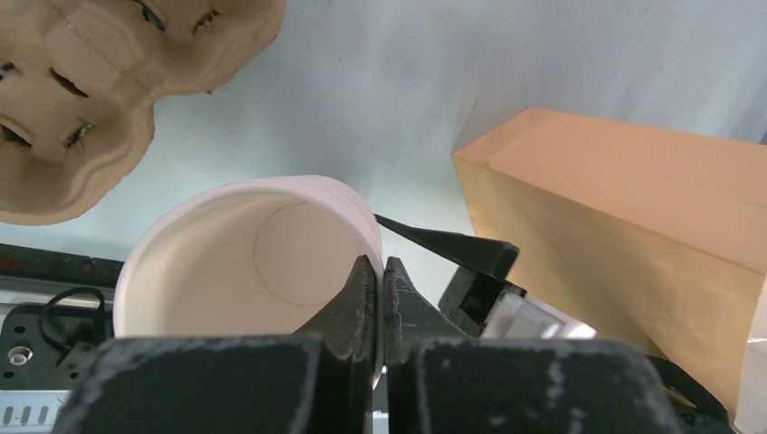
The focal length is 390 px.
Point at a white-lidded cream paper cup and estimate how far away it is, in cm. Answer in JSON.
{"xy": [238, 267], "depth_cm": 17.3}
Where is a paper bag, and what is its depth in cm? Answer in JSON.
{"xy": [624, 202], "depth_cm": 23.1}
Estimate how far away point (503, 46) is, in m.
0.392
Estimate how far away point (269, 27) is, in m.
0.232
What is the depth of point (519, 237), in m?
0.348
